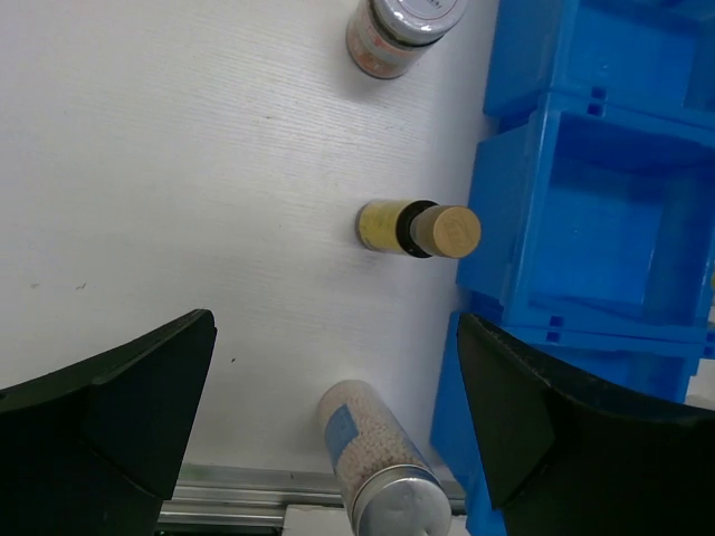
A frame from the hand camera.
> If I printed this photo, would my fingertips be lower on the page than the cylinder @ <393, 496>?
No.
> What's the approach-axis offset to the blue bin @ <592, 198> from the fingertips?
23.7 cm or so.
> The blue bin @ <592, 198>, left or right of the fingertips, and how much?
Something like 23.5 cm right.
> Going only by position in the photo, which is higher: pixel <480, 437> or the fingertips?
The fingertips are higher in the photo.
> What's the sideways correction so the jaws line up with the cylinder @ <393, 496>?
Estimate: 3.1 cm right.
